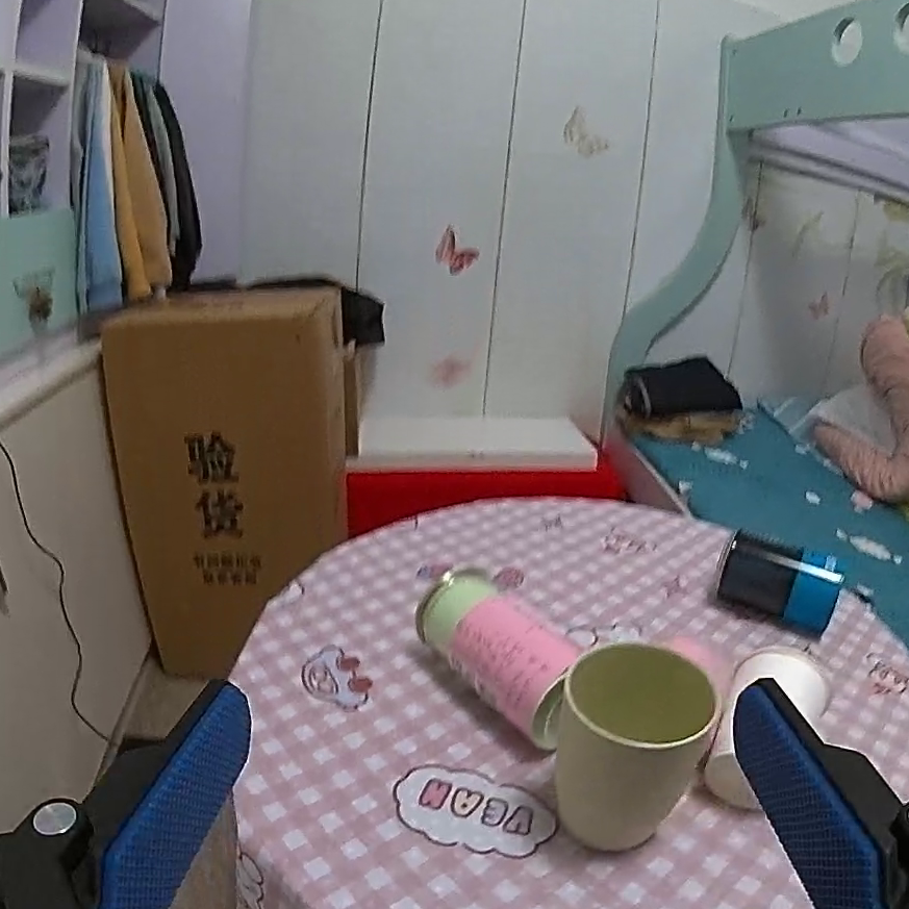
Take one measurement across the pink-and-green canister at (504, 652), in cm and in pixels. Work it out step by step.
Actual size ≈ 6.4 cm
Edges: (473, 688), (537, 615)
Apparent size = √((537 − 473)² + (688 − 615)²) = 97 px
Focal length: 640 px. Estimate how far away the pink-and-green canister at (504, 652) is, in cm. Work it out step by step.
Distance from the camera = focal length × actual size ÷ apparent size = 640 × 6.4 ÷ 97 = 42.2 cm
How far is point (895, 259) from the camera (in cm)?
185.2
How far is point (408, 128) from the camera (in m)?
1.54
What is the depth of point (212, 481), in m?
1.17
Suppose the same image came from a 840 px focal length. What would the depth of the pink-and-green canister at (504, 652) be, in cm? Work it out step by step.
Distance from the camera = focal length × actual size ÷ apparent size = 840 × 6.4 ÷ 97 = 55.4 cm
